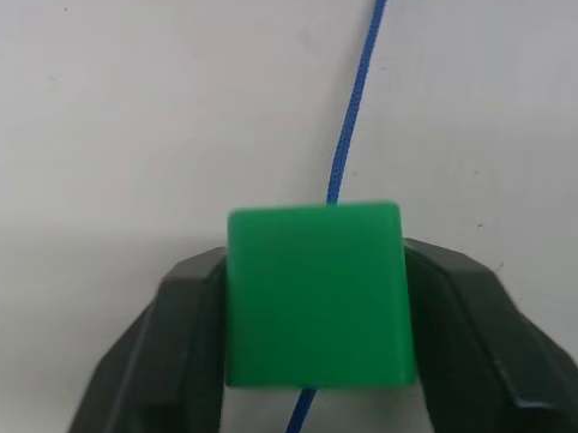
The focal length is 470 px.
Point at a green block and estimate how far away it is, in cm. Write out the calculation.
Location: (317, 293)
Edges: (321, 205), (321, 388)
Apparent size = 388 - 205 = 183 px
True size ~ 3.0 cm
Distance = focal length * true size / apparent size = 470 * 3.0 / 183 = 7.7 cm
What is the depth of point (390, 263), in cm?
7.9
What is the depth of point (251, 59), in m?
0.122
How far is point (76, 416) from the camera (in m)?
0.061
